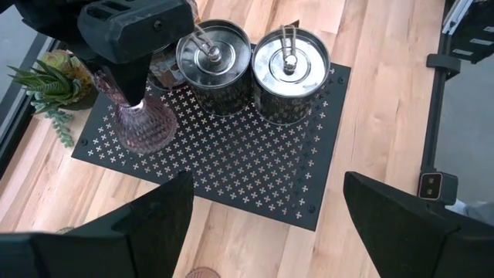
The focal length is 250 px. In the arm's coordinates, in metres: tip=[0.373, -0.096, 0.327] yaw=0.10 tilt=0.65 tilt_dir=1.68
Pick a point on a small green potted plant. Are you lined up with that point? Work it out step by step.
Small green potted plant: pixel (46, 77)
Going straight down, the gripper lands at: (259, 206)
Error right in the image ≈ -0.325 m
Error up in the image ≈ 0.193 m
Image right, in the arm's axes = (cos(yaw), sin(yaw)) = (cos(0.10), sin(0.10)) = (0.995, 0.100)
Image up, in the arm's axes = (-sin(yaw), cos(yaw)) = (-0.100, 0.995)
Move = error right × image right + error up × image up = -0.325 × (0.995, 0.100) + 0.193 × (-0.100, 0.995) = (-0.343, 0.160) m
Target = tip + move = (0.373, -0.096) + (-0.343, 0.160) = (0.030, 0.064) m
Length of the move = √((-0.343)² + 0.160²) = 0.378 m
Lined up (within 0.02 m)? 0.378 ≥ 0.02, so no
